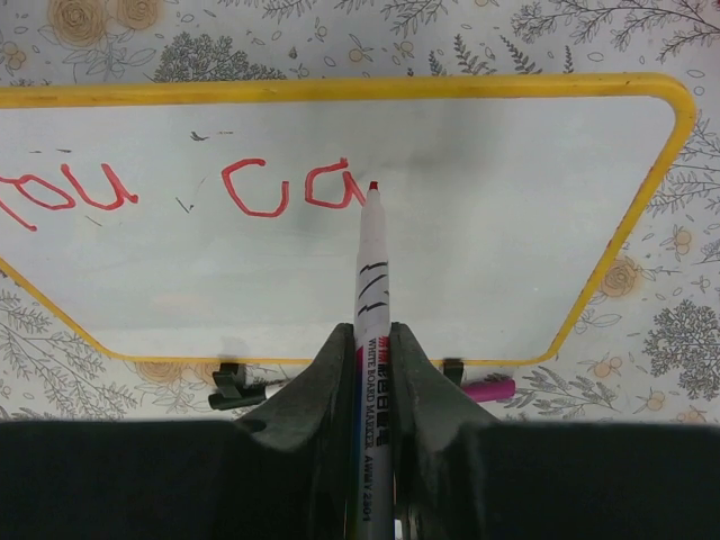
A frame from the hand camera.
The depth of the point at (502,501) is 32 mm.
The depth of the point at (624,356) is 339 mm.
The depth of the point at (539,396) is 347 mm.
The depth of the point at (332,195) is 197 mm.
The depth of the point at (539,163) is 180 mm.
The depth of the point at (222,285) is 254 mm.
